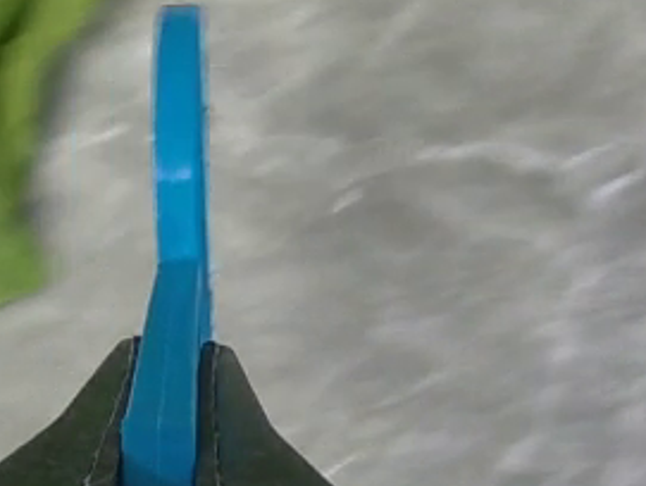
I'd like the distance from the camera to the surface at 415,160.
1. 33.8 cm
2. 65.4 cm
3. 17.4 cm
1. 33.8 cm
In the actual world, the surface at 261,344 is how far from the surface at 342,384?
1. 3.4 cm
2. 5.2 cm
1. 3.4 cm
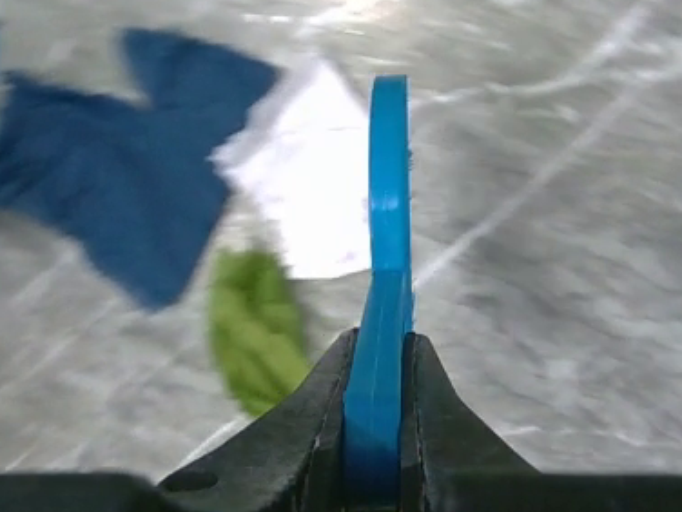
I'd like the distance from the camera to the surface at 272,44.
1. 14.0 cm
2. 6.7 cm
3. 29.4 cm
3. 29.4 cm
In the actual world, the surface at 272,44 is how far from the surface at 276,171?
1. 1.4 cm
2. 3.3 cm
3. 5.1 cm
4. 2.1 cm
3. 5.1 cm
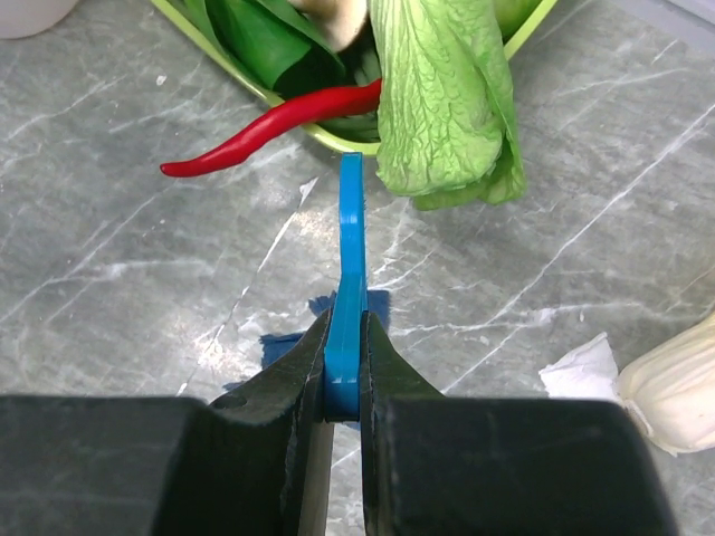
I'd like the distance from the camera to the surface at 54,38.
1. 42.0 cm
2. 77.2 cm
1. 42.0 cm
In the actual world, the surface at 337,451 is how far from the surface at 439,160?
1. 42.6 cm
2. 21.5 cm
2. 21.5 cm
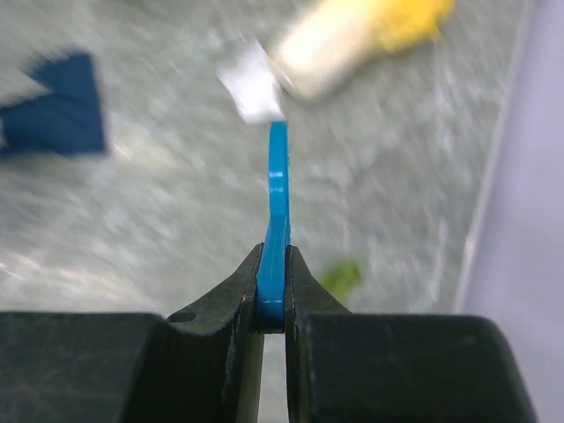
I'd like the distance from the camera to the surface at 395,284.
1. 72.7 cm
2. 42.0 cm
2. 42.0 cm
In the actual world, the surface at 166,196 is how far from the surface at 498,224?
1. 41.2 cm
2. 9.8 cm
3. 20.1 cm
1. 41.2 cm
